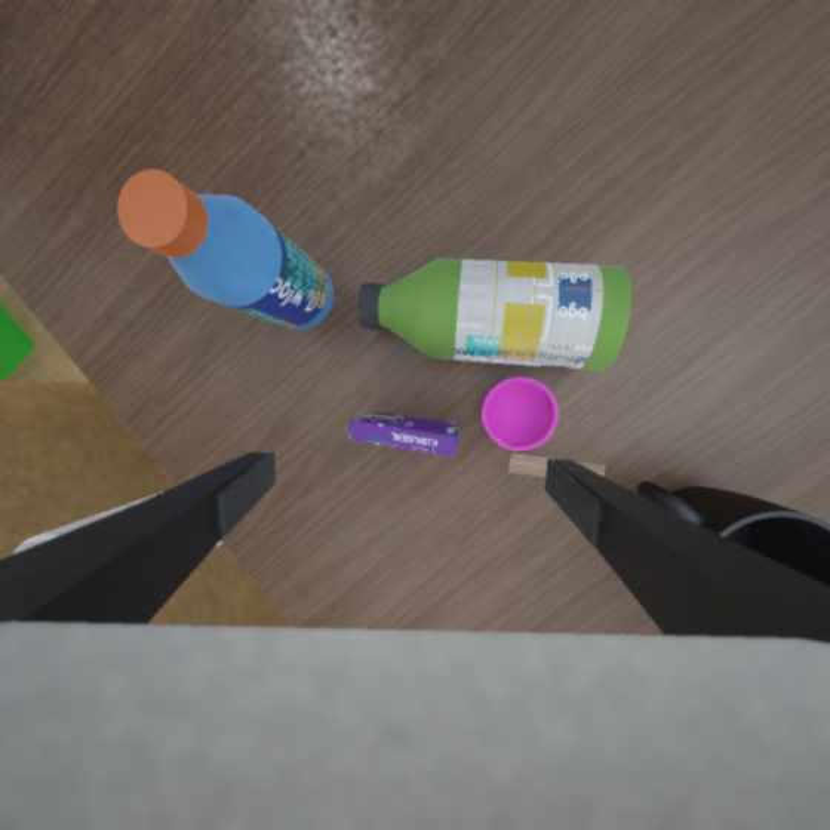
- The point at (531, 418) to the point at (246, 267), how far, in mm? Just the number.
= 203
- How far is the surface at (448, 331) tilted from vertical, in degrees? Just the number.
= 57
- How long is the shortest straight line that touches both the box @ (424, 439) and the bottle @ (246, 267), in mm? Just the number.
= 81
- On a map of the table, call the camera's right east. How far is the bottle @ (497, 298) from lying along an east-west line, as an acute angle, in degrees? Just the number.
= 4
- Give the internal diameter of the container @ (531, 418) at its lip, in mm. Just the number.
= 45
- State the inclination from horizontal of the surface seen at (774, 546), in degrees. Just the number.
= 84
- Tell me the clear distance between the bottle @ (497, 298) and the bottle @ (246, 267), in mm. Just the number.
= 32
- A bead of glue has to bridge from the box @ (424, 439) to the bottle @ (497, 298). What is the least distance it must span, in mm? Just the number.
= 43
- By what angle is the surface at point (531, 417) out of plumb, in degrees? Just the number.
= 90
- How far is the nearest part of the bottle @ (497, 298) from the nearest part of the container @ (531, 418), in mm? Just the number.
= 9
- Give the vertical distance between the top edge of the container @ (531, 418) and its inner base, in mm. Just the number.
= 17
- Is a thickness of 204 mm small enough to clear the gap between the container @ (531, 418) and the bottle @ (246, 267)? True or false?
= False.
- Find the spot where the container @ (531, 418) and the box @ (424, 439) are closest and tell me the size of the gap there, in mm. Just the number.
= 17
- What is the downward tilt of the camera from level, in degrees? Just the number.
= 82
